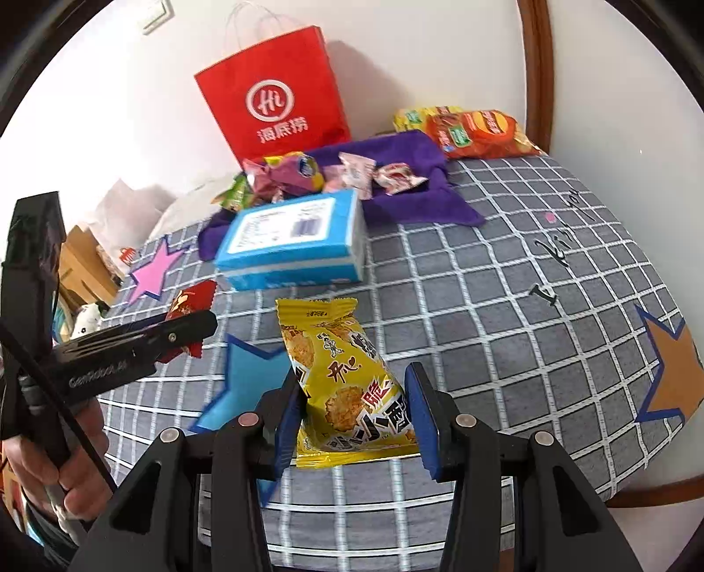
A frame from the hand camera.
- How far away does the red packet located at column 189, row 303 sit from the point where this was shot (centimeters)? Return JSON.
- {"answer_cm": 15.7}
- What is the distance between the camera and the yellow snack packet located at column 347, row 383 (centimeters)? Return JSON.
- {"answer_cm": 10.2}
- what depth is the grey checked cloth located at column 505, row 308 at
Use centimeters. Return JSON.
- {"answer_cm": 21.7}
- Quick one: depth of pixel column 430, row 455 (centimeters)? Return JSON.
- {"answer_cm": 7.0}
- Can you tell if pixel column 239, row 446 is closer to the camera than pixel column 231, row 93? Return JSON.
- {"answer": true}
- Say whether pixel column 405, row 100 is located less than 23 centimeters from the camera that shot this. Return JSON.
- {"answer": false}
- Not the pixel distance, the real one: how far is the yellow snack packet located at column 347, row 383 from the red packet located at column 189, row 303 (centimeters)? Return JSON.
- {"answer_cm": 12.5}
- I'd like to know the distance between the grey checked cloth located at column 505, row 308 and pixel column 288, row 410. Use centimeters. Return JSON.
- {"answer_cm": 20.8}
